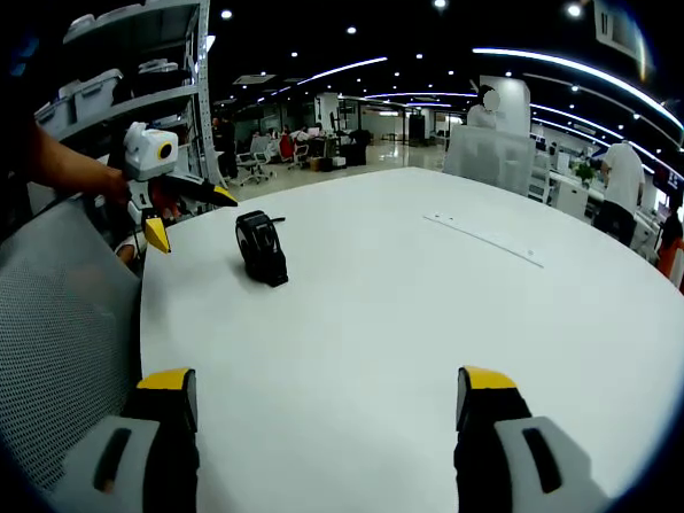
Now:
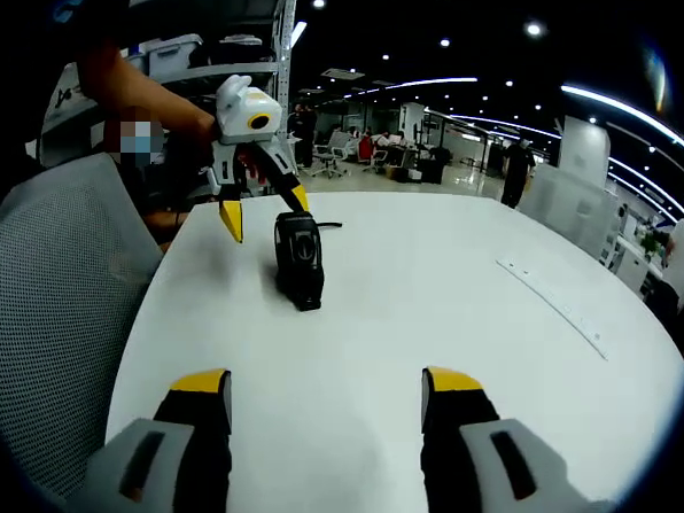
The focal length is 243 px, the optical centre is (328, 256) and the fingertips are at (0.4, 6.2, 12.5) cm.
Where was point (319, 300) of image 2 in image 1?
[286, 275]
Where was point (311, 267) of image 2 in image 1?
[273, 251]
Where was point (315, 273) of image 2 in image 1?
[277, 255]
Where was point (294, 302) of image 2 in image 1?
[266, 282]
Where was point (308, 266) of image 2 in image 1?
[271, 251]
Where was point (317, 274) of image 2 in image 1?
[279, 256]
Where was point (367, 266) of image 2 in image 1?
[316, 244]
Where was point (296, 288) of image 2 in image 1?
[266, 269]
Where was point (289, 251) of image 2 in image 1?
[254, 243]
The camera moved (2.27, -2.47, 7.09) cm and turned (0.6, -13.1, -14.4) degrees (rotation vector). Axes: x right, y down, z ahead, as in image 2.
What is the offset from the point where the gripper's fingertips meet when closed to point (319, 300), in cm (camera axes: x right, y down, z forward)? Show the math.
In image 1: (286, 275)
Lens distortion: small
Without the rotation = (286, 275) rotated by (-0.6, 13.1, 14.4) degrees = (338, 273)
Shift in y = 273 - 300 = -27 px
Pixels from centre = 273 - 256 = 17 px
Depth = (focal length * move down - pixels from centre * move ahead) / shift = (243 * (-2.47) - 17 * 7.09) / (-27) = (-600.21 - 120.53) / (-27) = -720.74 / (-27) = 26.7 cm
Right of the camera = (x - centre x) * depth / focal length = (319 - 328) * 26.7 / 243 = -1.0 cm
Down from the camera = (y - centre y) * depth / focal length = (300 - 256) * 26.7 / 243 = 4.8 cm
Offset = (right, down, depth) - fingertips = (-1.0, 4.8, 26.7) - (0.4, 6.2, 12.5) = (-1.4, -1.4, 14.2) cm
Between the fingers? no
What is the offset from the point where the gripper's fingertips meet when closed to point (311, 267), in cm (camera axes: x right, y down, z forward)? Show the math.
In image 1: (273, 251)
Lens distortion: small
Without the rotation = (273, 251) rotated by (-0.6, 13.1, 14.4) degrees = (331, 247)
Shift in x = 331 - 311 = 20 px
Pixels from centre = 331 - 328 = 3 px
Depth = (focal length * move right - pixels from centre * move ahead) / shift = (243 * 2.27 - 3 * 7.09) / 20 = (551.61 - 21.27) / 20 = 530.34 / 20 = 26.5 cm
Right of the camera = (x - centre x) * depth / focal length = (311 - 328) * 26.5 / 243 = -1.9 cm
Down from the camera = (y - centre y) * depth / focal length = (267 - 256) * 26.5 / 243 = 1.2 cm
Offset = (right, down, depth) - fingertips = (-1.9, 1.2, 26.5) - (0.4, 6.2, 12.5) = (-2.3, -5.0, 14.0) cm
Between the fingers? no
